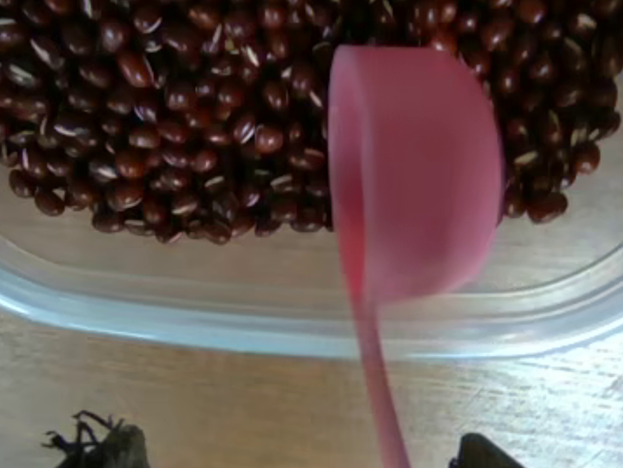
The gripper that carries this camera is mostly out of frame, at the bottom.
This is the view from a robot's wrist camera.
Gripper needs to face the scoop. What's the shift across and up/down? -> Right 1.9 cm, then up 4.5 cm.
Moving forward 1 cm along where it's aimed, does the hand stay short of the scoop? Yes or no? -> Yes.
